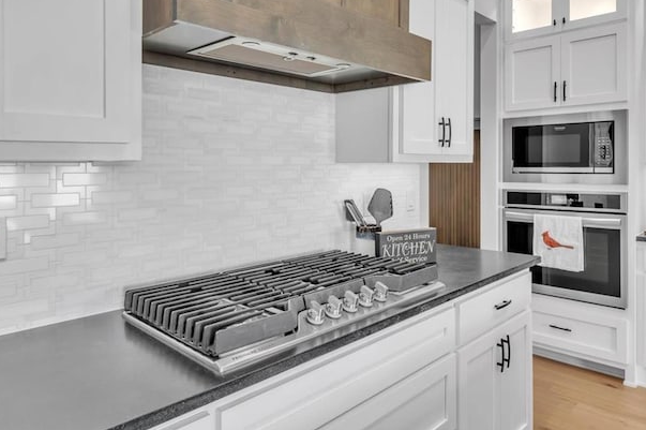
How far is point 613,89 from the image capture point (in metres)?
3.01

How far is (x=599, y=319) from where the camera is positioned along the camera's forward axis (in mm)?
3163

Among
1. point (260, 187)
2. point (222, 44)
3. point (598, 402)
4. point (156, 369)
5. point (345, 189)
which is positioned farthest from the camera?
point (598, 402)

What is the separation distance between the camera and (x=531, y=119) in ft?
11.2

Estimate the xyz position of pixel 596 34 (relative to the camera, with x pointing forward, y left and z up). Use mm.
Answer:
(3062, -1707, 1125)

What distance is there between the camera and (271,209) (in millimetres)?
2050

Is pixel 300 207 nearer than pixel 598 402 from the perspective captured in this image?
Yes

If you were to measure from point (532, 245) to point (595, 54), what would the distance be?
128cm

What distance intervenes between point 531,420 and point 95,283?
2105mm

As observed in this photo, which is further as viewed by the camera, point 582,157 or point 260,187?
point 582,157

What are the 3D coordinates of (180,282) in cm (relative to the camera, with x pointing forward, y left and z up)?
(164, 47, -22)

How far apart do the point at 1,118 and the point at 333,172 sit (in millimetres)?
1493

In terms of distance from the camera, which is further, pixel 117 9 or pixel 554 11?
pixel 554 11

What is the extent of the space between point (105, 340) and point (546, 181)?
2.97 metres

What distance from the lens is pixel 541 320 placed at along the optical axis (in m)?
3.44

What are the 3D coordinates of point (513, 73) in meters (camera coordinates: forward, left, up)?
(3.45, -1.34, 0.99)

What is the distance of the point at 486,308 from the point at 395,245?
449 millimetres

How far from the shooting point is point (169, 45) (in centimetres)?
153

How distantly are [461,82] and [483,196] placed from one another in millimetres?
1397

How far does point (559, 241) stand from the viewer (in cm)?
328

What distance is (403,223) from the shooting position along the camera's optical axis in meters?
2.73

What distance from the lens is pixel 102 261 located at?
1.54m

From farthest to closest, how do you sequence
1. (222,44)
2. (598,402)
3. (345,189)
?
(598,402) → (345,189) → (222,44)
